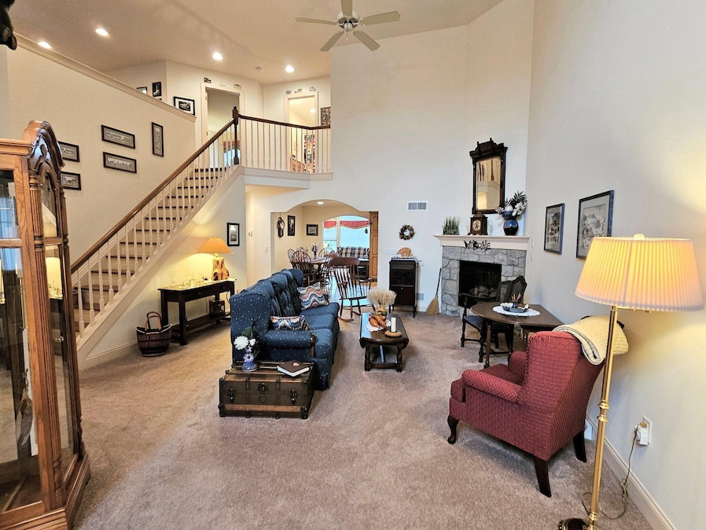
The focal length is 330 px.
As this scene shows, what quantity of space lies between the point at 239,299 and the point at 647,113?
3392mm

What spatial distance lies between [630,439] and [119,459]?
11.0 ft

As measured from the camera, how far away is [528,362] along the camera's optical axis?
1.92 m

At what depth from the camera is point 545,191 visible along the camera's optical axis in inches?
159

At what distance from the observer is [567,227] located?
3293 mm

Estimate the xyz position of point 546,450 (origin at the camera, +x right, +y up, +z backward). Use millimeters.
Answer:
(1159, -1105, -1948)

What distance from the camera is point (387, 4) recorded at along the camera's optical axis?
5473 mm

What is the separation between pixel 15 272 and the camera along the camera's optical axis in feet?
5.09

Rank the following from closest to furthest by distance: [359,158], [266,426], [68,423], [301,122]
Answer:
[68,423], [266,426], [359,158], [301,122]

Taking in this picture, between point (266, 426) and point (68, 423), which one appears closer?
point (68, 423)

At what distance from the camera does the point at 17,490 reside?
1622 mm

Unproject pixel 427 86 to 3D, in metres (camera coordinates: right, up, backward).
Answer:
(1.44, 3.45, -6.26)

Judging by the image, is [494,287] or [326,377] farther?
[494,287]

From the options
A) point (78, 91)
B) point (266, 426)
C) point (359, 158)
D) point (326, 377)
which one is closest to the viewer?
point (266, 426)

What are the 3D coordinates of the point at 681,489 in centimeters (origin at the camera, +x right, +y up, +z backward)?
(159, -108, -157)

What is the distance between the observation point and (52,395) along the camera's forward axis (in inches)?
64.8

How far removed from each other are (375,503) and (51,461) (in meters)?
1.70

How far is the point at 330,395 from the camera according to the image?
316cm

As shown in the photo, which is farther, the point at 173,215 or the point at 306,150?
the point at 306,150

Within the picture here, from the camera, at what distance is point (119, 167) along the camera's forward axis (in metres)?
5.04

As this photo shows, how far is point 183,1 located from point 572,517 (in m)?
8.06

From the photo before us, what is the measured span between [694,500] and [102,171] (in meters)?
6.71

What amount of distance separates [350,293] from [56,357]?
595cm
